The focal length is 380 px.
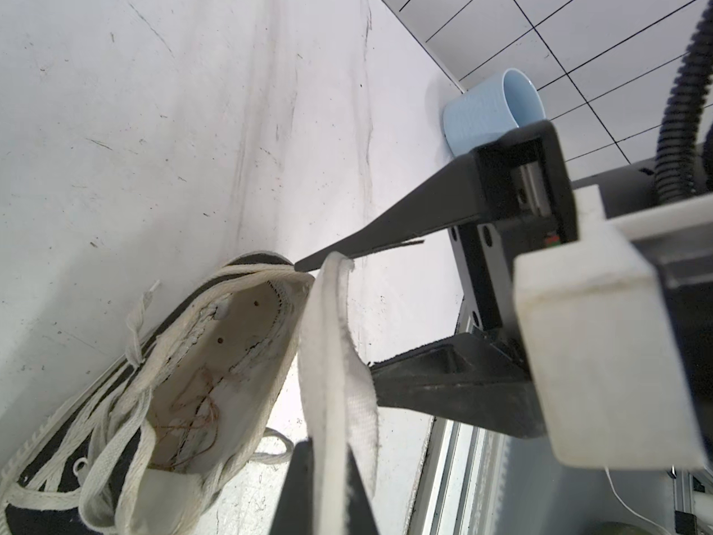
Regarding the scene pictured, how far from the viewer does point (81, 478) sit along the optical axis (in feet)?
0.576

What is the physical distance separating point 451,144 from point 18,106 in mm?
437

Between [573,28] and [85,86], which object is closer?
[85,86]

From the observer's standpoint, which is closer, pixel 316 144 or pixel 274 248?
pixel 274 248

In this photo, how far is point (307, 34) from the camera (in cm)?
38.4

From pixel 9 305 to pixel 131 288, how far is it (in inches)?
2.58

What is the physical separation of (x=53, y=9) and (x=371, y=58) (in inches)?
12.42

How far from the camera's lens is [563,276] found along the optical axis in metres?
0.073

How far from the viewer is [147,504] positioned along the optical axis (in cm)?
16.9

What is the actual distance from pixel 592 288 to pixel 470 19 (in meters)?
0.570

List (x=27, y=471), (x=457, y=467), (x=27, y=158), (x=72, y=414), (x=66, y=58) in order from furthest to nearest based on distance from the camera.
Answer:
(x=457, y=467), (x=66, y=58), (x=27, y=158), (x=72, y=414), (x=27, y=471)

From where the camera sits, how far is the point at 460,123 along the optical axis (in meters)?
0.474

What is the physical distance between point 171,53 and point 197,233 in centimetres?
14.4

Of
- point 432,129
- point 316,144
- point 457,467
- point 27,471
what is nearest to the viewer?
point 27,471

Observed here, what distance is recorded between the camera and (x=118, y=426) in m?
0.168

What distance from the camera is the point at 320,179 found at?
0.361 meters

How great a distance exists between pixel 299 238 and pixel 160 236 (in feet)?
0.387

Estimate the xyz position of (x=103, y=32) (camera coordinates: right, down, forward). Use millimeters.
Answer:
(-191, -166, 257)

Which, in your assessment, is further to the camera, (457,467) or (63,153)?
(457,467)

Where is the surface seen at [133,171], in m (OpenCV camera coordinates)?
(-0.163, -0.065, 0.256)

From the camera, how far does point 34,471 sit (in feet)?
0.569

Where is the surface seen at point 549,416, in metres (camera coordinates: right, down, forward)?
(0.036, 0.026, 0.078)

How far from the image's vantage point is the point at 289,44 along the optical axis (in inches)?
14.37
